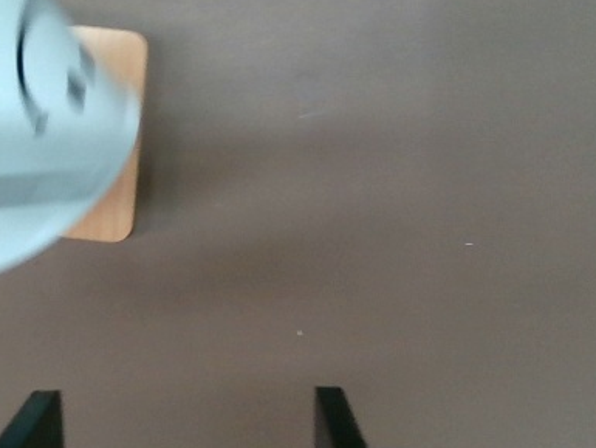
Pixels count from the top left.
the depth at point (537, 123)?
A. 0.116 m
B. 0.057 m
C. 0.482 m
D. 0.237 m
C.
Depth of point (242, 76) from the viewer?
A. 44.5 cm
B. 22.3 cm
A.
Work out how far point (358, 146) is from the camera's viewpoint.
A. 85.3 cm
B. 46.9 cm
B.
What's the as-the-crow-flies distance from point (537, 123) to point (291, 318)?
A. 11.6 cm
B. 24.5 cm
B.
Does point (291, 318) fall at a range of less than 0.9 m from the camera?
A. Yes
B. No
A.
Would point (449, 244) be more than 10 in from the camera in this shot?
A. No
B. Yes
B.
